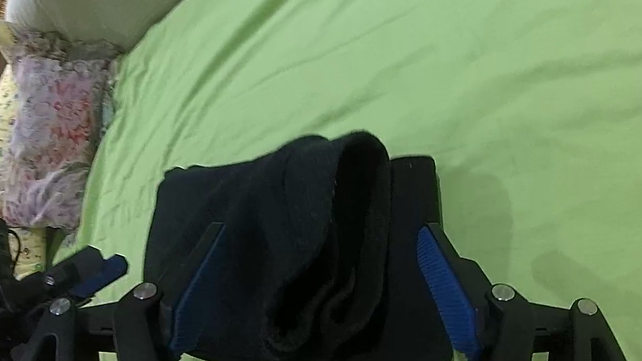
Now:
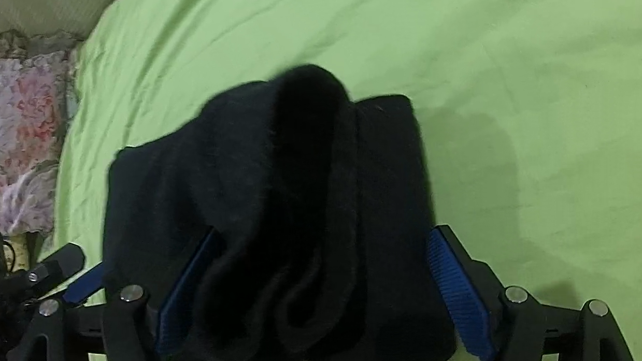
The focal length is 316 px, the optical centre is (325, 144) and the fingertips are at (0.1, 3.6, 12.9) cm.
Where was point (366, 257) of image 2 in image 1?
[393, 279]
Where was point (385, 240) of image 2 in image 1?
[407, 267]
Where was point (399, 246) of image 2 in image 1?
[417, 272]
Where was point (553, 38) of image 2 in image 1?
[553, 115]
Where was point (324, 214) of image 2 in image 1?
[365, 245]
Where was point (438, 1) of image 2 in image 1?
[463, 75]
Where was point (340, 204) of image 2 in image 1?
[374, 238]
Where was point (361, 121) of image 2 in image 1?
[395, 175]
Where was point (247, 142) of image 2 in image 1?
[315, 187]
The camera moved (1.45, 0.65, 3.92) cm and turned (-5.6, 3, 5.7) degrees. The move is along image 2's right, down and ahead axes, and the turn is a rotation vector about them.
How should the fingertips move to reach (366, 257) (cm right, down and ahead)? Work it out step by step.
Match in image 1: (393, 279)
Lens distortion: too large to triangulate
Estimated depth ≈ 11.6 cm
Right of the camera ≈ 1.6 cm
Down from the camera ≈ 4.4 cm
Offset = (right, down, depth) - fingertips = (1.6, 4.4, 11.6) - (0.1, 3.6, 12.9) = (1.5, 0.8, -1.3) cm
Between the fingers? yes
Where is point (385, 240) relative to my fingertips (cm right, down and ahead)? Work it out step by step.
Match in image 1: (407, 267)
Lens distortion: too large to triangulate
Estimated depth ≈ 11.9 cm
Right of the camera ≈ 2.4 cm
Down from the camera ≈ 3.8 cm
Offset = (right, down, depth) - fingertips = (2.4, 3.8, 11.9) - (0.1, 3.6, 12.9) = (2.3, 0.2, -1.0) cm
Between the fingers? maybe
